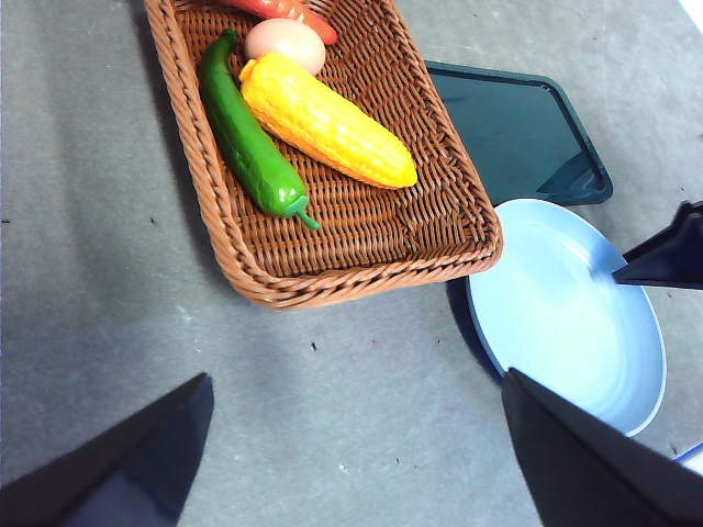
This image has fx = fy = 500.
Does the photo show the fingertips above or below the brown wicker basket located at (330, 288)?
below

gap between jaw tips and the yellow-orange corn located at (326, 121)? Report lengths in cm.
about 24.0 cm

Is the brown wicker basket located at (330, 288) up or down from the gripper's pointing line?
down

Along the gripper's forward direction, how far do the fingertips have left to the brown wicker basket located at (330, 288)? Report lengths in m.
about 0.137 m

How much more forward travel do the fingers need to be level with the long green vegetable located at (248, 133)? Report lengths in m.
about 0.213 m

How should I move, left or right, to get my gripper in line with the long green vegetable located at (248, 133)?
left

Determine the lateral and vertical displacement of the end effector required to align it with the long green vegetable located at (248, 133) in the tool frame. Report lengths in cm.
7.0 cm to the left, 3.9 cm up

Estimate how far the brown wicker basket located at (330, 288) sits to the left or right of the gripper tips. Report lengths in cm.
1.7 cm to the left

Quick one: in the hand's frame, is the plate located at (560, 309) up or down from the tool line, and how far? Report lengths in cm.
11.2 cm down

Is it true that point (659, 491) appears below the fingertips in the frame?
yes

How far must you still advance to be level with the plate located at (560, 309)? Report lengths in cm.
about 27.7 cm

